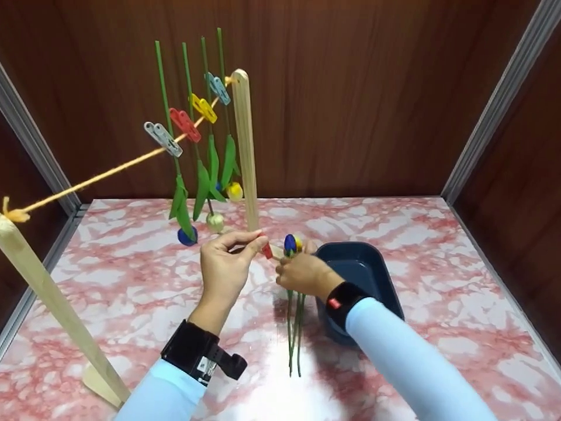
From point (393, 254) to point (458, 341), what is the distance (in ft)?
0.813

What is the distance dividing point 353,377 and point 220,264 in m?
0.368

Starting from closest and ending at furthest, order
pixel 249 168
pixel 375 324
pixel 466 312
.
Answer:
pixel 375 324, pixel 249 168, pixel 466 312

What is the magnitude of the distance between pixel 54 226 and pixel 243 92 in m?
0.735

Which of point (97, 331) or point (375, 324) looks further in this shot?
point (97, 331)

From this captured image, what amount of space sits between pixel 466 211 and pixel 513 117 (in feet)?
1.025

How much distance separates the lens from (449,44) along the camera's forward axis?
0.717 m

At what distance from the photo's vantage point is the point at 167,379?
382 millimetres

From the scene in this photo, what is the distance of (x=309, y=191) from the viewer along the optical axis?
1.005 meters

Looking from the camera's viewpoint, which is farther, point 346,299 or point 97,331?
point 97,331

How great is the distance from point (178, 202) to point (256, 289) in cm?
34.3

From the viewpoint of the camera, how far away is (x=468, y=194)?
969 millimetres

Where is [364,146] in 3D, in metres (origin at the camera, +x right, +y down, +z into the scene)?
(0.247, -0.189, 0.899)

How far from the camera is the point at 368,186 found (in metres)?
1.007

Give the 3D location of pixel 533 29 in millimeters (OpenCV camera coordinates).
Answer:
(573, -409, 684)

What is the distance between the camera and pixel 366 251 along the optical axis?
29.61 inches

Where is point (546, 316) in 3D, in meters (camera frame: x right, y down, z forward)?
(0.635, 0.253, 0.716)

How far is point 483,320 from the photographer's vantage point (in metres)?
0.689

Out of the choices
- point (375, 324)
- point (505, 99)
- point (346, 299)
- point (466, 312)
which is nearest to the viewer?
point (375, 324)

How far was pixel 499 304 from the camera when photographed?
2.369ft

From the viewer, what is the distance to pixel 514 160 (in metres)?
0.787

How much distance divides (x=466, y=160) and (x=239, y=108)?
29.78 inches
